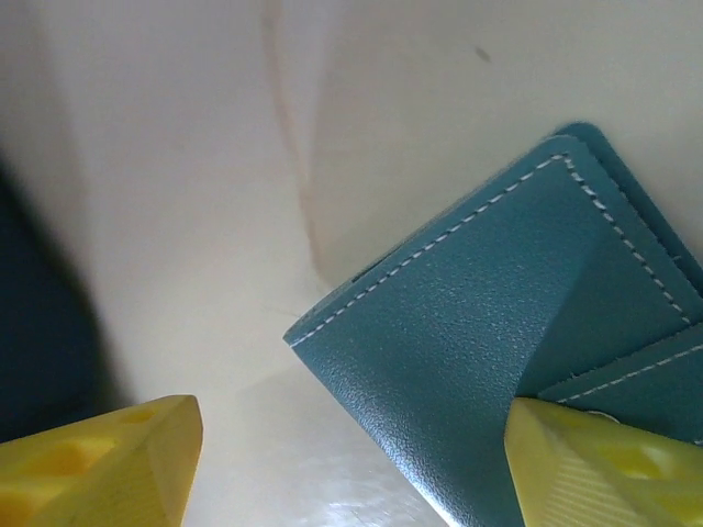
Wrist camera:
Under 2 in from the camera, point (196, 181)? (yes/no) no
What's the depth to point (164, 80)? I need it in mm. 98 mm
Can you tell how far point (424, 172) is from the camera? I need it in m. 0.089 m
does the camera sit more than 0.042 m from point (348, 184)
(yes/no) yes
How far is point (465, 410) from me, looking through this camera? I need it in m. 0.098 m
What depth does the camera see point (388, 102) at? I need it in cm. 8.6 cm
